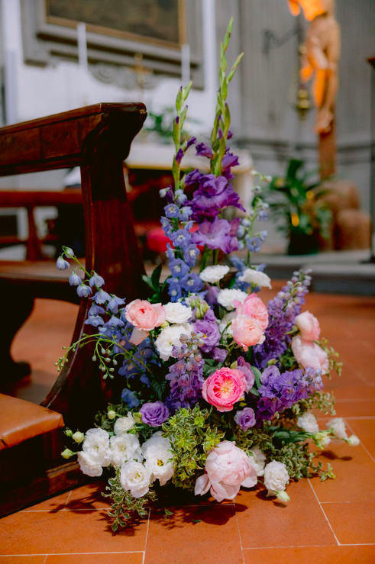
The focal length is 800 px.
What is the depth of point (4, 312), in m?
2.053
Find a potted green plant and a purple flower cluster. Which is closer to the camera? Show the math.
Potted green plant: at (299, 208), depth: about 437.5 cm
Purple flower cluster: at (282, 318), depth: about 147.2 cm
Comparison: 147.2 < 437.5
Closer: purple flower cluster
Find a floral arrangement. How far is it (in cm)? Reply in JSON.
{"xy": [205, 353], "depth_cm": 145.4}
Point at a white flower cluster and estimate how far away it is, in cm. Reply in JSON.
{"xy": [127, 456], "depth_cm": 138.9}
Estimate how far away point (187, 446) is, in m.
1.329
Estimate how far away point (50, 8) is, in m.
4.305
